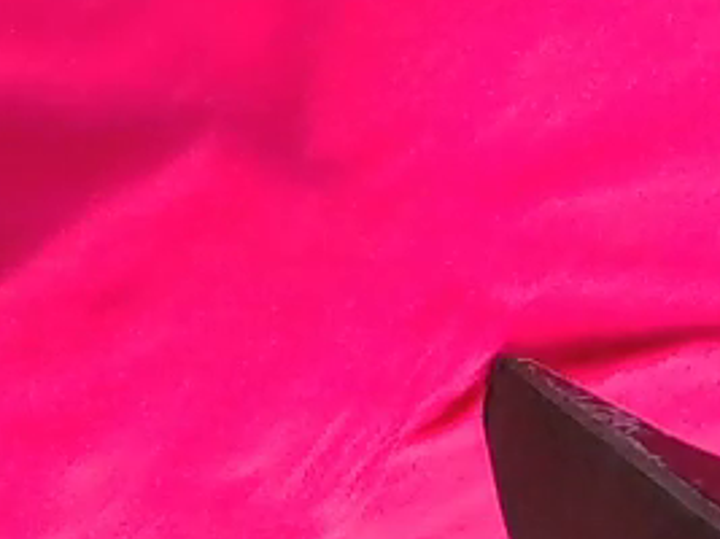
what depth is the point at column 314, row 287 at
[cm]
18.1
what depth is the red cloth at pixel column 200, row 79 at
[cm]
14.9
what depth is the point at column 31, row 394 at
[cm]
16.5
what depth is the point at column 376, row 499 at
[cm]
21.9
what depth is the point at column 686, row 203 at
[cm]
21.4
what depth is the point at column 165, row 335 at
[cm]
17.1
